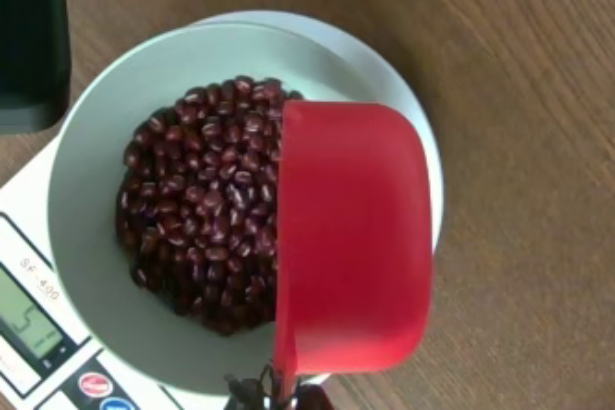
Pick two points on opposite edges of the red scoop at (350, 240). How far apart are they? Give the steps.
Physical size ≈ 2.6 cm
Edges: (279, 240), (430, 242)
Size in the image = √((430 − 279)² + (242 − 240)²) = 151 px
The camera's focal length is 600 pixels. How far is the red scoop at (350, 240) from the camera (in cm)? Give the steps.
Distance from the camera = focal length × physical size ÷ size in the image = 600 × 2.6 ÷ 151 = 10.3 cm
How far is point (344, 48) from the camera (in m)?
0.23
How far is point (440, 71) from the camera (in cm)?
27.0
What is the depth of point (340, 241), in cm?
9.6
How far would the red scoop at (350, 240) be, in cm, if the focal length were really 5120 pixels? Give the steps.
Distance from the camera = focal length × physical size ÷ size in the image = 5120 × 2.6 ÷ 151 = 88.2 cm
